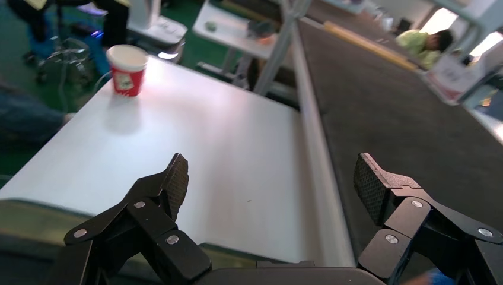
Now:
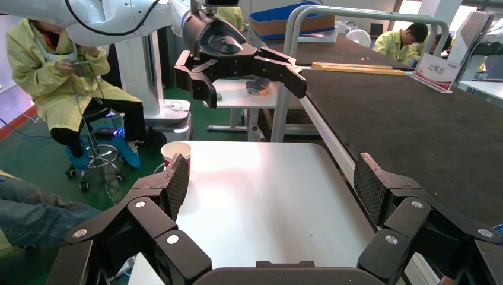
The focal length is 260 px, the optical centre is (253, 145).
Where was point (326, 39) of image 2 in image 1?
[350, 7]
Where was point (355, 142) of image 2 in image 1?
[334, 114]
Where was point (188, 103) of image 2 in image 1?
[184, 29]
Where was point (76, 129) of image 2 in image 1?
[39, 5]
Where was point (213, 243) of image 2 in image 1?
[134, 173]
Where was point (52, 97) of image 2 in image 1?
out of view
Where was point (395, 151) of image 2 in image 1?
[374, 139]
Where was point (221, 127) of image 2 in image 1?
[211, 68]
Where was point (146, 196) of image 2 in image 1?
on the gripper
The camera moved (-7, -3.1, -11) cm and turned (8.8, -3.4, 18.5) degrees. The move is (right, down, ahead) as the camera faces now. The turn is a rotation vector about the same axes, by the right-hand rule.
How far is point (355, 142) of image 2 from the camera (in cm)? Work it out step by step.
Match in image 1: (334, 114)
Lens distortion: small
Without the rotation = (334, 114) rotated by (-8.8, 3.4, -18.5) degrees = (342, 127)
Shift in y = 127 - 142 = -15 px
Pixels from centre = 127 - 145 = -18 px
Depth = (focal length · move down - pixels from centre · move ahead) / shift = (260 · (-3.1) - (-18) · (-11)) / (-15) = (-806 - 198) / (-15) = -1004 / (-15) = 66.9 cm
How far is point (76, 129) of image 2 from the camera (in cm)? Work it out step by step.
Match in image 1: (39, 5)
Lens distortion: small
Without the rotation = (39, 5) rotated by (-8.8, 3.4, -18.5) degrees = (49, 121)
Shift in x = 49 - 76 = -27 px
Pixels from centre = 49 - 253 = -204 px
Depth = (focal length · move right - pixels from centre · move ahead) / shift = (260 · (-7) - (-204) · (-11)) / (-27) = (-1820 - 2244) / (-27) = -4064 / (-27) = 150.5 cm
